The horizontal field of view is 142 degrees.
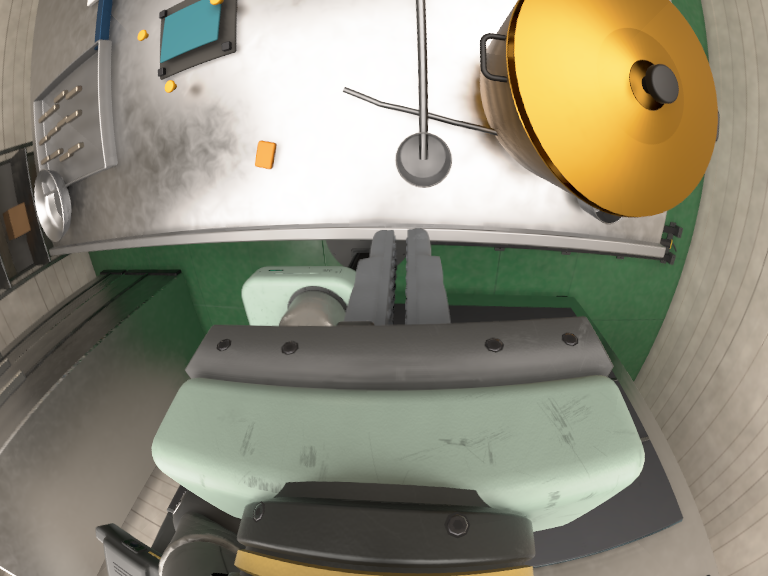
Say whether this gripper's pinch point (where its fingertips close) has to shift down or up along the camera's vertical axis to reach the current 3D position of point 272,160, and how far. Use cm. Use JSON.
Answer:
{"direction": "up", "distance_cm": 29.5}

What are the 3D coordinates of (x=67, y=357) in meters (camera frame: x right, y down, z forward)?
(-1.713, 0.376, 1.011)

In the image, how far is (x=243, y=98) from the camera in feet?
2.059

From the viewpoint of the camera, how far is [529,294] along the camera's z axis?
172.2cm

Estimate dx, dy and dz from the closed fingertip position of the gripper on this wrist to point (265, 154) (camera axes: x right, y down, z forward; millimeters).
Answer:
(-303, -309, 518)

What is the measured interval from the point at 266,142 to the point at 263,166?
0.203 feet

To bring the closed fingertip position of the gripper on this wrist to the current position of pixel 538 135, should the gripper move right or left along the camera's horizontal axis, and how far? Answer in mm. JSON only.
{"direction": "right", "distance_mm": 211}

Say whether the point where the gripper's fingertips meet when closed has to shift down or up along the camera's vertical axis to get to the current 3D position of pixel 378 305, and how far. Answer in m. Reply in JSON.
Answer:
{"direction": "down", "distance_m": 0.028}

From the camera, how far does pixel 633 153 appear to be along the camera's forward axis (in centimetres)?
33.7

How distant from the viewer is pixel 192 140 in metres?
0.686

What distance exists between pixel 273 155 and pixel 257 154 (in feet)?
0.144

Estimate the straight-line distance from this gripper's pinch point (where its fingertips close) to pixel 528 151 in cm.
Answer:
41.4

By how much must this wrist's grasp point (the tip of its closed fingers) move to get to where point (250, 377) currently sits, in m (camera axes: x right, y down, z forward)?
(-0.041, 0.044, -0.095)

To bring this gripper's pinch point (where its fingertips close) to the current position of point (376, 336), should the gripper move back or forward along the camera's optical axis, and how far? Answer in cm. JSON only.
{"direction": "back", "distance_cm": 8.6}

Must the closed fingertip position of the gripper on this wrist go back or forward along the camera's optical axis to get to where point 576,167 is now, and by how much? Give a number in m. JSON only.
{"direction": "forward", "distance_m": 0.213}

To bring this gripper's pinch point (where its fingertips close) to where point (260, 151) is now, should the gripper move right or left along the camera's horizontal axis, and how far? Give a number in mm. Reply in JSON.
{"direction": "left", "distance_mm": 317}

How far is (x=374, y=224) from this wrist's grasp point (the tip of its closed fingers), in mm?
594

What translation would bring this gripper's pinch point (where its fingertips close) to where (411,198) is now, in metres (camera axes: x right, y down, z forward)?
(0.056, -0.192, 0.556)

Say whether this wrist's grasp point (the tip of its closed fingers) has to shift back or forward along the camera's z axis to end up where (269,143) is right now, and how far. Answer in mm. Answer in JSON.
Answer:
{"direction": "forward", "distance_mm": 504}
